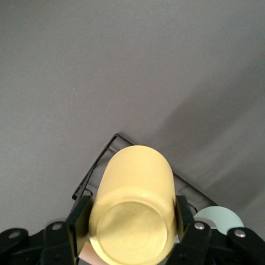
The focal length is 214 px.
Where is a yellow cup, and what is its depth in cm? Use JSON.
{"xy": [135, 170], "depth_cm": 15.5}
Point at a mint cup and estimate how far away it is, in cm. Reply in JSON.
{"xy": [216, 216], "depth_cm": 27.7}
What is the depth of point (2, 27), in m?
0.300
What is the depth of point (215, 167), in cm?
36.3
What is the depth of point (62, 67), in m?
0.316
